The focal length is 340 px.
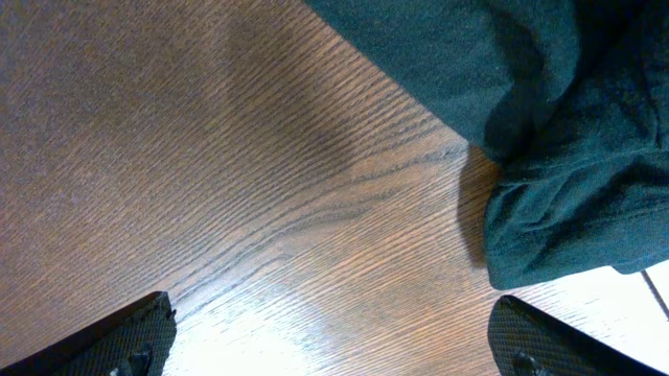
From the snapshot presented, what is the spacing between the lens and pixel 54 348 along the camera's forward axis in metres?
0.062

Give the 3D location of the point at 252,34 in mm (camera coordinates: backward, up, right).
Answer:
(-134, 60, -31)

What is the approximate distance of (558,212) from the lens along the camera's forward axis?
0.140 metres

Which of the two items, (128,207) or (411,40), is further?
(128,207)

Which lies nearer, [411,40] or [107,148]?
[411,40]

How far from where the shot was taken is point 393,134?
143mm

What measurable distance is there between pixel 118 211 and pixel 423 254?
15.7 cm

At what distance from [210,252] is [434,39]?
0.477 feet

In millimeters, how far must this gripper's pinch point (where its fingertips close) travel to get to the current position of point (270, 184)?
79

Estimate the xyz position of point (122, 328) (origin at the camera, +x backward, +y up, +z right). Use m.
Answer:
(-0.072, -0.031, -0.045)

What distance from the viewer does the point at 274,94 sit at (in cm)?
14.2

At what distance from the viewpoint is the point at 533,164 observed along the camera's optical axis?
12.1cm

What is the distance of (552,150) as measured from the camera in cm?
11.5

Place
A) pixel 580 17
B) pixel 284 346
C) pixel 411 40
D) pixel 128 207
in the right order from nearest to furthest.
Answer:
pixel 580 17, pixel 411 40, pixel 128 207, pixel 284 346

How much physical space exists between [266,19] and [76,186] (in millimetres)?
130

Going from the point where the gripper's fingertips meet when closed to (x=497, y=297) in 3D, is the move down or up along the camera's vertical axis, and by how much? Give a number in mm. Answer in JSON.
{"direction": "down", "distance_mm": 21}

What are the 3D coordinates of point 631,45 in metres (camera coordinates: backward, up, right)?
(-0.096, 0.041, 0.086)

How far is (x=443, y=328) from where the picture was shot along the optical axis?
182 millimetres

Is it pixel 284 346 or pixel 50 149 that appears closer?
pixel 50 149

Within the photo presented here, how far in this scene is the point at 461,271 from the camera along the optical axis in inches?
6.53

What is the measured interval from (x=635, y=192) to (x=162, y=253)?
0.706ft

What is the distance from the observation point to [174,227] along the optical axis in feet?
0.573

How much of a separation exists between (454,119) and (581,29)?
0.157 ft

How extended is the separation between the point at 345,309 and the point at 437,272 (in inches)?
2.10

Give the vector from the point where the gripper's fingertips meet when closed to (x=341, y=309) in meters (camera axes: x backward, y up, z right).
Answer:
(-0.089, -0.032, 0.006)

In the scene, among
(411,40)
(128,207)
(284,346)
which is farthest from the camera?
(284,346)

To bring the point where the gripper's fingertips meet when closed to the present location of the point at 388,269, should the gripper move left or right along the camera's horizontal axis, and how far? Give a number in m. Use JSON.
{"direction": "right", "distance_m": 0.029}
